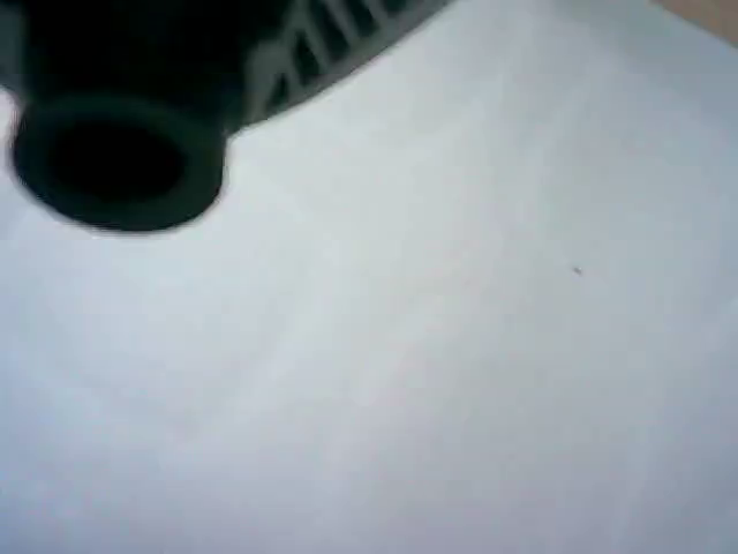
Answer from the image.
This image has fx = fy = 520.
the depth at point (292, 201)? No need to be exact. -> 9 inches.
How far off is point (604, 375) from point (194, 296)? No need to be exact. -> 8 inches.
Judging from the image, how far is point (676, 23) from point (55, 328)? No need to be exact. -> 12 inches.
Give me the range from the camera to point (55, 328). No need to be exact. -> 9 inches.
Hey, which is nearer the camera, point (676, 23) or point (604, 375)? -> Point (676, 23).
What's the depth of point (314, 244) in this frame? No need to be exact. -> 9 inches.
